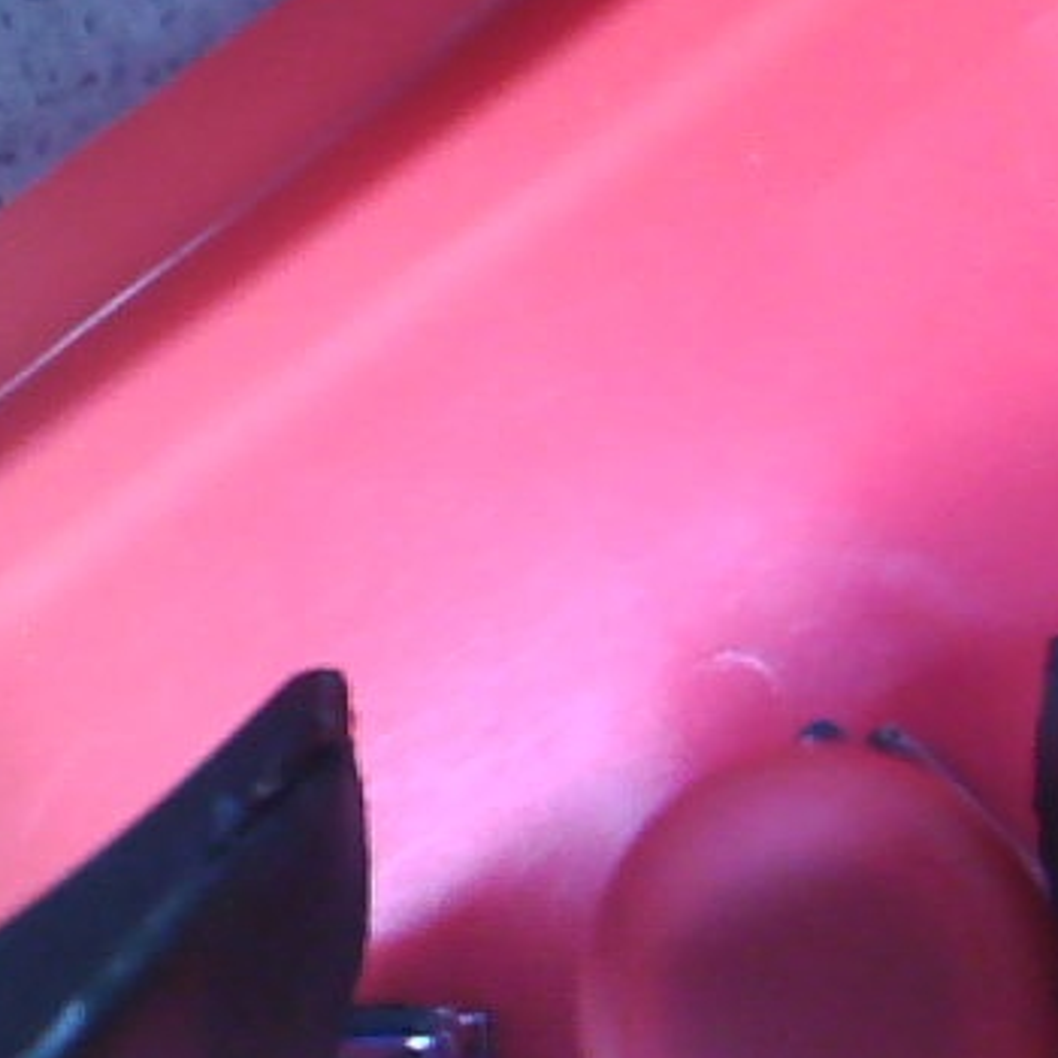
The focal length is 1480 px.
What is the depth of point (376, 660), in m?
0.205
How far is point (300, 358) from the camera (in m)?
0.219
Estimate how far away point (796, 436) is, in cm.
20.0
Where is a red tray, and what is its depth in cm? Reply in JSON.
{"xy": [993, 273], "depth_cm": 20.0}
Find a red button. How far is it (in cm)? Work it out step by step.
Pixel: (832, 944)
Opposite edges: (600, 918), (1053, 918)
Size in the image = 1053 - 600 = 453 px
Real size ≈ 3.4 cm
Depth = focal length × real size / size in the image = 1480 × 3.4 / 453 = 11.1 cm
